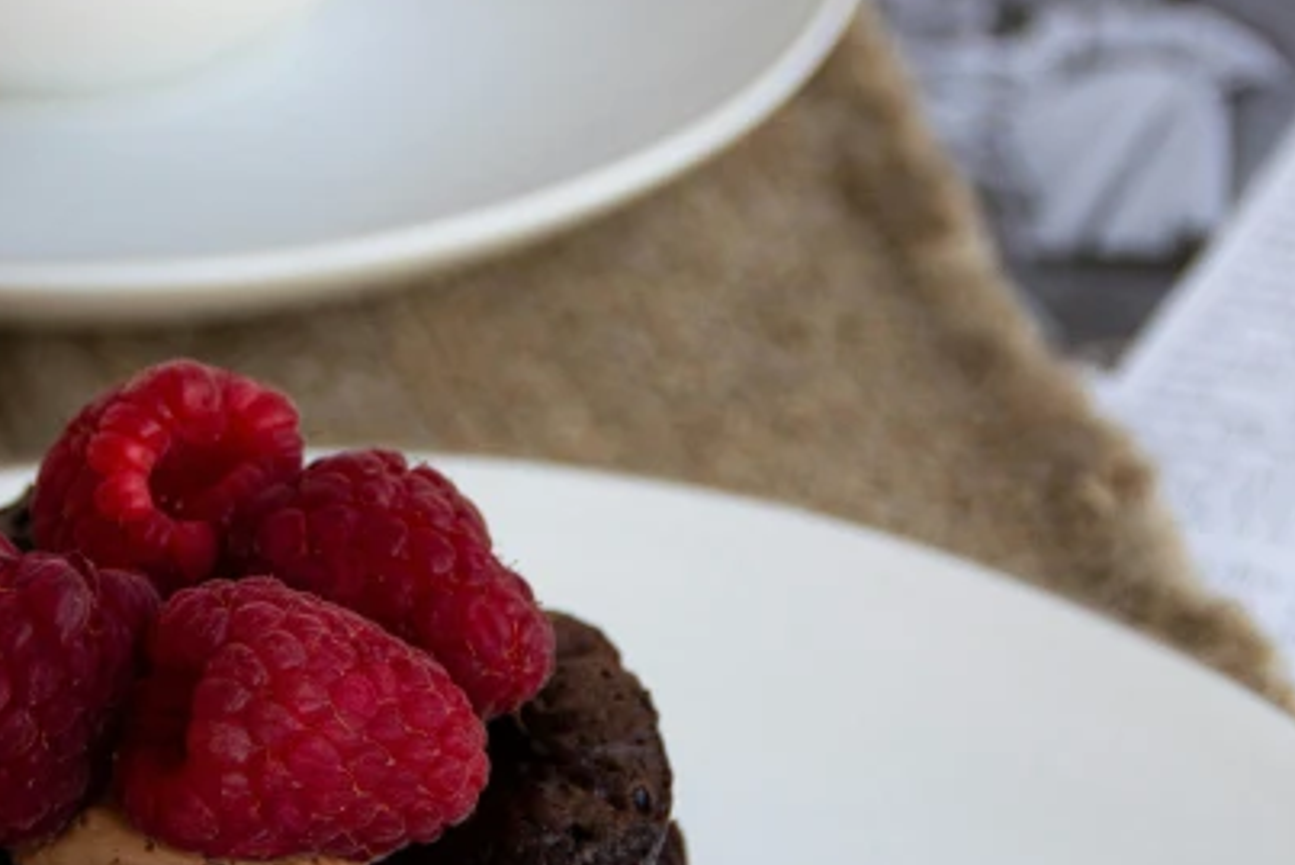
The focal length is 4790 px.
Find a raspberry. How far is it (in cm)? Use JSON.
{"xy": [290, 731], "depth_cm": 31.7}
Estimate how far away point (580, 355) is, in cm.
45.1
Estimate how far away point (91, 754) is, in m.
0.326
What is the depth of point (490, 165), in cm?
44.7
